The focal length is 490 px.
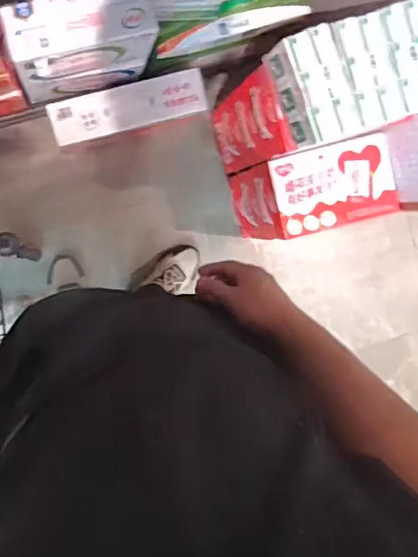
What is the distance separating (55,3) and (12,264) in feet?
2.516

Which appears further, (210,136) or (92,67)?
(210,136)

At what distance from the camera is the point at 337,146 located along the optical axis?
3.652 feet

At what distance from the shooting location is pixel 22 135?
119.9cm

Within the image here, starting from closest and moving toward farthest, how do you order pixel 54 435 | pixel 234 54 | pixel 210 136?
1. pixel 54 435
2. pixel 234 54
3. pixel 210 136

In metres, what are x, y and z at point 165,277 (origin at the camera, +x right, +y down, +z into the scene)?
(-0.120, -0.005, 1.291)

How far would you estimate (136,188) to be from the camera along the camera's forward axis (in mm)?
1287

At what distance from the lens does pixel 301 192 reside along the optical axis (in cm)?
110.8

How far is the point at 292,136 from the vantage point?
95.6 centimetres

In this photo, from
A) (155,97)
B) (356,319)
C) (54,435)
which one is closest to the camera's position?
(54,435)

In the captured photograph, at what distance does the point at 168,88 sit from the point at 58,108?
25.1 centimetres

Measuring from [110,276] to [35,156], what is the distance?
0.375 metres

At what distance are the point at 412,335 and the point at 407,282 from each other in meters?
0.164

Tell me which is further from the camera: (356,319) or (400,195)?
(356,319)

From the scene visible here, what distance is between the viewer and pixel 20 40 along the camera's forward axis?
0.790 meters

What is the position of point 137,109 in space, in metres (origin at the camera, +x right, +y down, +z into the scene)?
(-0.161, -0.380, 1.065)

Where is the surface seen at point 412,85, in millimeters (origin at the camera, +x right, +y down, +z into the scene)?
(349, -342, 901)

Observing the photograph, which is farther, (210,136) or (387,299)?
(387,299)

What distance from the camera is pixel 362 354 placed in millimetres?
1535

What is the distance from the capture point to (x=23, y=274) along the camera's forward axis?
4.441ft

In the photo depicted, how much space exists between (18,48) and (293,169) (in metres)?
0.617

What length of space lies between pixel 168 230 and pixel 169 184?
15.1 cm

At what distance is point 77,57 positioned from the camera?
88.2 cm
